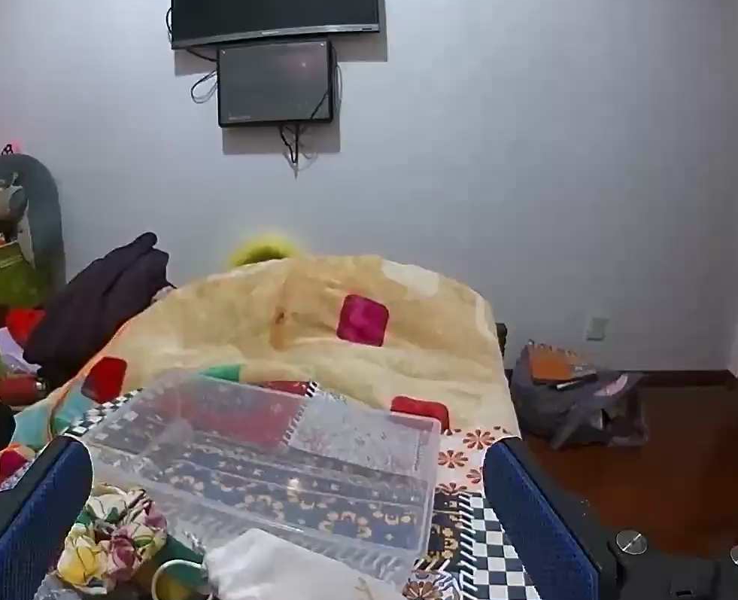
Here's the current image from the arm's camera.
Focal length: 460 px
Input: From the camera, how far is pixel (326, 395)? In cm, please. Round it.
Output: Around 59 centimetres.
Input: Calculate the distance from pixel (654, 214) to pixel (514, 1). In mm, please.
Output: approx 922 millimetres
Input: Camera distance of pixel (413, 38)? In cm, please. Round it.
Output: Approximately 140 centimetres.
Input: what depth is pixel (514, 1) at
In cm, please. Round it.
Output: Around 133 centimetres.
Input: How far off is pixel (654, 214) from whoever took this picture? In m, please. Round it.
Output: Roughly 1.54 metres from the viewpoint.
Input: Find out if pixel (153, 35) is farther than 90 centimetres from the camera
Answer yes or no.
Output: yes
